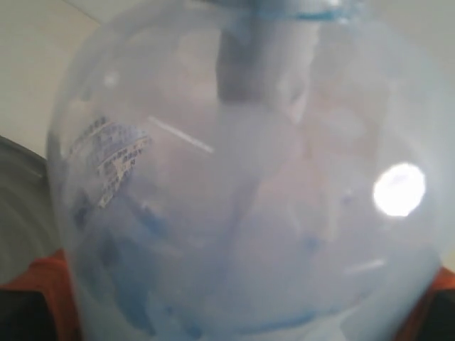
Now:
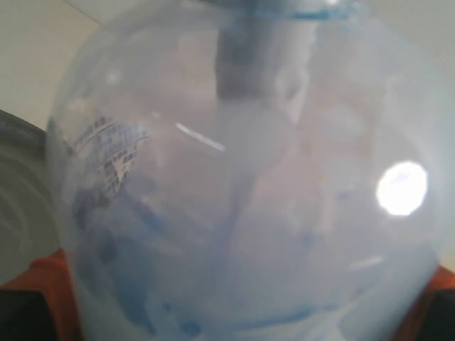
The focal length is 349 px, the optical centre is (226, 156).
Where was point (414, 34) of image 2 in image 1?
[426, 22]
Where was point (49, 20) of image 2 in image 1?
[34, 19]
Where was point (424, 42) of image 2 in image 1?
[436, 32]
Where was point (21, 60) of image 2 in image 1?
out of view
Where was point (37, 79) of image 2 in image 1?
[15, 84]
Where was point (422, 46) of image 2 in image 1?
[435, 36]
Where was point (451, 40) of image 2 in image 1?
out of view
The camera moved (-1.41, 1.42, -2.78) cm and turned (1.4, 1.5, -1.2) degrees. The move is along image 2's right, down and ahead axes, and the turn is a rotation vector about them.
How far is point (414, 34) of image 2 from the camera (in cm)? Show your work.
Same point in image 1: (426, 22)
Lens distortion: small
Corrected for the turn = (426, 22) rotated by (-1.4, -1.5, 1.2) degrees = (415, 38)
Disparity in y = 38 - 34 = 4 px, too small to triangulate
Depth by eye: about 39.7 cm
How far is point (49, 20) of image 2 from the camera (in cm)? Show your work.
Same point in image 1: (34, 19)
Lens distortion: small
Corrected for the turn = (34, 19) rotated by (-1.4, -1.5, 1.2) degrees = (27, 23)
Disparity in x = 27 - 49 = -22 px
Pixels from centre = 27 - 226 = -199 px
Depth = (focal length * move right - pixels from centre * move ahead) / disparity = (349 * (-1.41) - (-199) * (-2.78)) / (-22) = (-492.09 - 553.22) / (-22) = -1045.31 / (-22) = 47.5 cm
